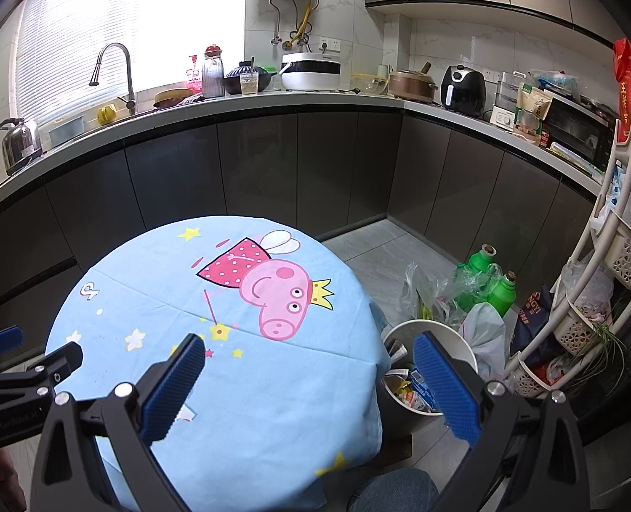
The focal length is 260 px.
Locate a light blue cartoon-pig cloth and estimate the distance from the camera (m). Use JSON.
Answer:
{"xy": [267, 402], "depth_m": 0.249}

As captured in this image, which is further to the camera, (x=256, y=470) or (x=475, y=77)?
(x=475, y=77)

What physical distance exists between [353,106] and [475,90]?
77.0 cm

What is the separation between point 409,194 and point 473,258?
2.163ft

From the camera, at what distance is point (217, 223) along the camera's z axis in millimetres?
530

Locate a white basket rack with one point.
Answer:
(595, 300)

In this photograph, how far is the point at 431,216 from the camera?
138.8 centimetres

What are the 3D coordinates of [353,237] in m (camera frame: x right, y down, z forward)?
(0.228, -0.109, 1.528)

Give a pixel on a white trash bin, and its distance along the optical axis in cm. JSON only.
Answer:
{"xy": [456, 347], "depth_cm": 43.3}

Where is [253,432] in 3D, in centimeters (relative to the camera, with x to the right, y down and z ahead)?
(-6.5, 18.5, 21.9)

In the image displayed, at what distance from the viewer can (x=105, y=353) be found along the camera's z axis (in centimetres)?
26.3

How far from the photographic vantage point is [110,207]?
0.695 meters

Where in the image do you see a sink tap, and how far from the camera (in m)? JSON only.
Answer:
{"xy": [129, 78], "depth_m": 0.783}

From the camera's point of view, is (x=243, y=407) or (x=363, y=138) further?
(x=363, y=138)

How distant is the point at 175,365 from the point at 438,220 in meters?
1.506

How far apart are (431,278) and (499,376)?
0.659 metres

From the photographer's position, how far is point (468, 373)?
0.236 feet

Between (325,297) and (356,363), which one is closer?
(356,363)

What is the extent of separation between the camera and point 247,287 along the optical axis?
0.388 meters

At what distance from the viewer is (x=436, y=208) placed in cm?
134.0

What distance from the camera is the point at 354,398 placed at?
25.6 centimetres
